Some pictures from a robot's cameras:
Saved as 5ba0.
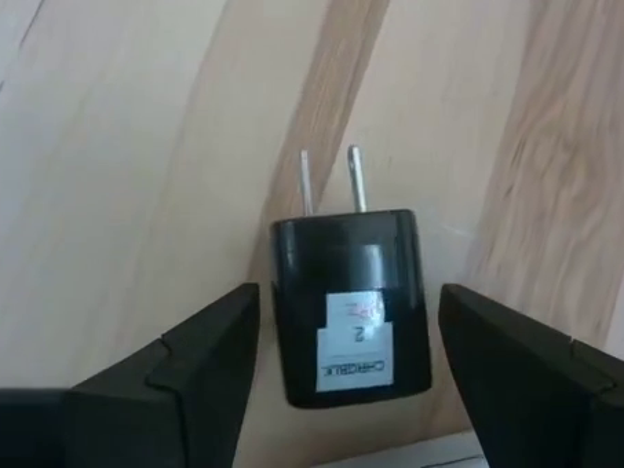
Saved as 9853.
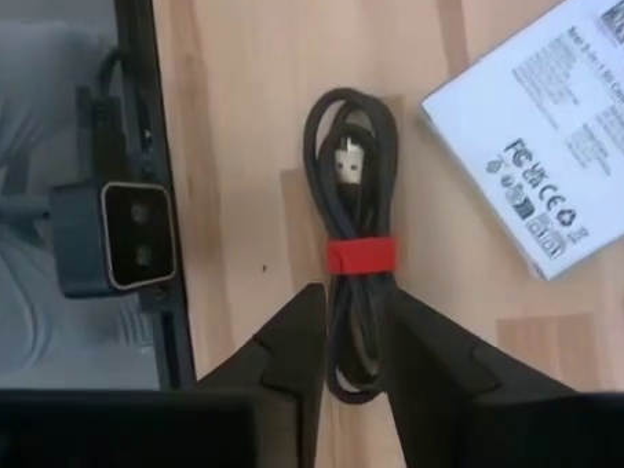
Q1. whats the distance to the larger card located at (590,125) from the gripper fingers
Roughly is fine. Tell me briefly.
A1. It measures 12 centimeters.

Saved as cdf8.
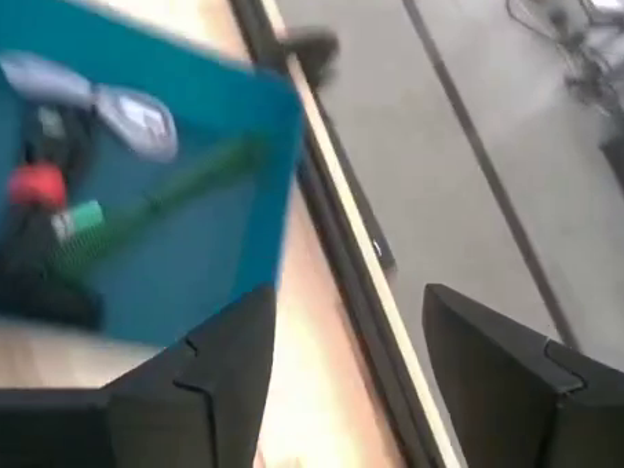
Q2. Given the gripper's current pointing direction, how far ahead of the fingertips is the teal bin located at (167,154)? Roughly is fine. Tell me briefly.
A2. Looks like 22 centimeters.

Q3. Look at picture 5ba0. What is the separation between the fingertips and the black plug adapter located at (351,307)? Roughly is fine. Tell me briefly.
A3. Something like 2 centimeters.

